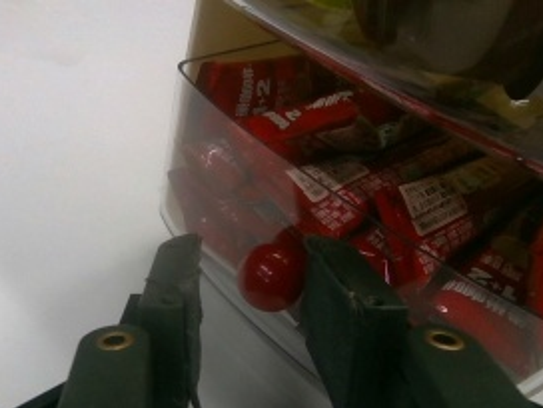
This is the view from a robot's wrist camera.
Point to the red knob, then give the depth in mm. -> (274, 277), 89 millimetres
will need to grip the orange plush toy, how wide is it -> This photo doesn't show any orange plush toy.
